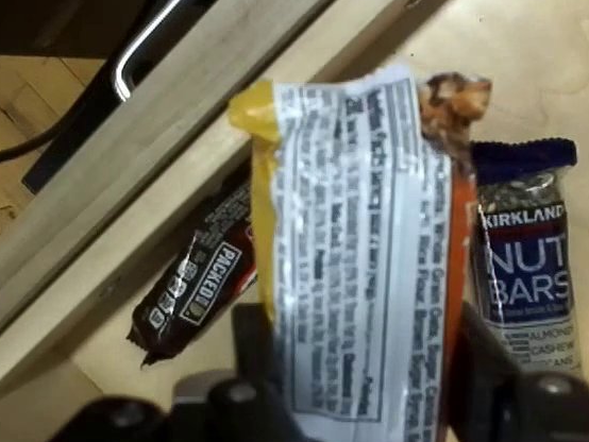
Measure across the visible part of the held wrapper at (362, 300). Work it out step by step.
True size ≈ 3.8 cm
Opposite edges: (269, 317), (466, 282)
Size in pixels = √((466 − 269)² + (317 − 282)²) = 200 px
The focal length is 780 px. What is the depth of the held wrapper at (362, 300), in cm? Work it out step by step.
Depth = focal length × true size ÷ size in pixels = 780 × 3.8 ÷ 200 = 14.8 cm
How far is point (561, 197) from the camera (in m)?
0.298
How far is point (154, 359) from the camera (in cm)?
33.7
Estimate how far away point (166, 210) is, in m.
0.253
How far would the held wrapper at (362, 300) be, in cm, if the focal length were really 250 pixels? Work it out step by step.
Depth = focal length × true size ÷ size in pixels = 250 × 3.8 ÷ 200 = 4.8 cm
